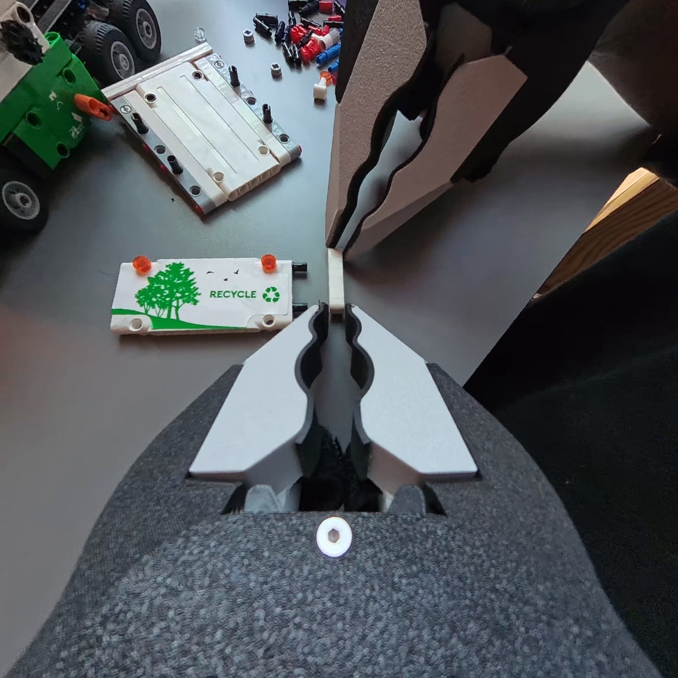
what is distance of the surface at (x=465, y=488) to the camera Approximately 6.1cm
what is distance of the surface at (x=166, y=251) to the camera Approximately 16.1cm
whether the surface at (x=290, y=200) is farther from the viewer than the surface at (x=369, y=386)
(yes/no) Yes
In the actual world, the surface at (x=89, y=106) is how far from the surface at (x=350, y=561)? Approximately 24.0cm
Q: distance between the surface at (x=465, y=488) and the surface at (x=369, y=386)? Approximately 4.0cm
